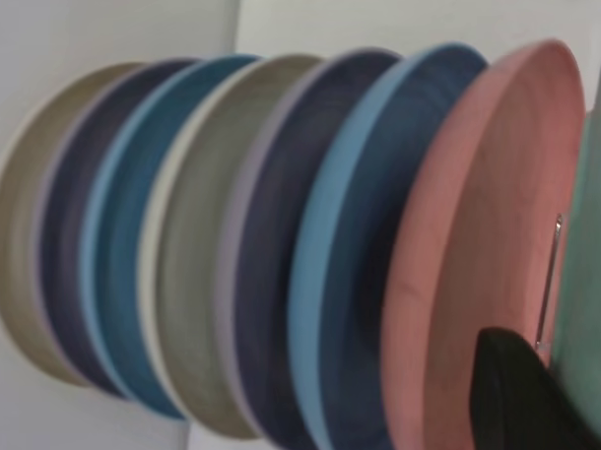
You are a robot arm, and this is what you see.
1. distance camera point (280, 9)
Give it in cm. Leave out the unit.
48.7
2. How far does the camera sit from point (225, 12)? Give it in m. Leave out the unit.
0.524
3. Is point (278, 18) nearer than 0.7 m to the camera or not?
yes
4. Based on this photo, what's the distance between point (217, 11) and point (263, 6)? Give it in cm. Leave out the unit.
5.2
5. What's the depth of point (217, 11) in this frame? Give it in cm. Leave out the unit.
52.8
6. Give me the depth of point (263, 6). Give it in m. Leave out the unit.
0.498
